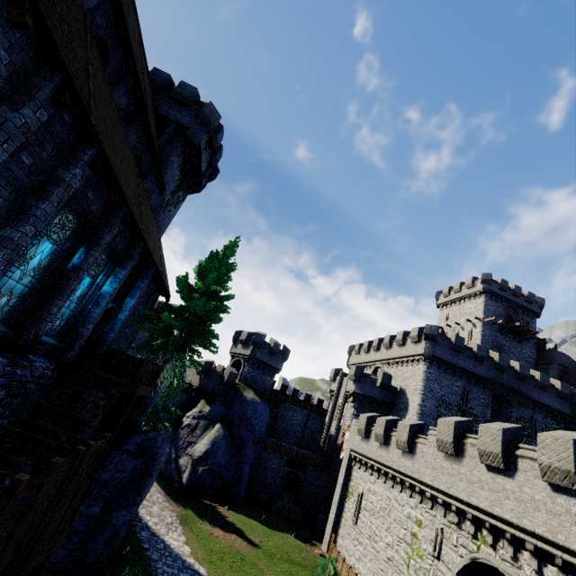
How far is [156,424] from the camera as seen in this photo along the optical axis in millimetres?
29844

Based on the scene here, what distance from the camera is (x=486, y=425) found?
15.0 m

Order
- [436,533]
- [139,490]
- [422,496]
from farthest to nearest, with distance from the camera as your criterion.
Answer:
[422,496]
[436,533]
[139,490]

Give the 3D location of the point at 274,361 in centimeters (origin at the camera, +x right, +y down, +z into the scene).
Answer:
(-183, 1029, 4041)

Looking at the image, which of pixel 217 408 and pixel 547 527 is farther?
pixel 217 408

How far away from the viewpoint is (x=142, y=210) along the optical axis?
45.5 ft

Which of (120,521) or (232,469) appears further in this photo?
(232,469)

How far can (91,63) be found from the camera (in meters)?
8.05

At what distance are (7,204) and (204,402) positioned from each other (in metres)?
31.0

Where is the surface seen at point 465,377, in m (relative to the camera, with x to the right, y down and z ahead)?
(20.21, 10.18, 32.75)

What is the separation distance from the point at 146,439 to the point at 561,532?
17.8m

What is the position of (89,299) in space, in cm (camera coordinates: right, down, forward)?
(-811, 46, 1177)

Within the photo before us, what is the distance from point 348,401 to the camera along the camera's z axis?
36438 millimetres

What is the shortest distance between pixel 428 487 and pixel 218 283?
1815 centimetres

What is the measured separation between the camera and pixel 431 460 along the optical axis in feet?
58.7

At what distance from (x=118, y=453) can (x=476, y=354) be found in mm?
35496

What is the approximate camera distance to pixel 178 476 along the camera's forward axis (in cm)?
2738

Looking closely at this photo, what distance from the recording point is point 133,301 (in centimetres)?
1541

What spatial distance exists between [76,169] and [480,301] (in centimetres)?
5191

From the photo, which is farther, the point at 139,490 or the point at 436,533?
the point at 436,533

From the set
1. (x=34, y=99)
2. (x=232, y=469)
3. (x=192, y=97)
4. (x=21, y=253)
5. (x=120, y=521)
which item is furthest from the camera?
(x=232, y=469)

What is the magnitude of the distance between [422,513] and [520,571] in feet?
20.0

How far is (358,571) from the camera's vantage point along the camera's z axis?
20453 millimetres
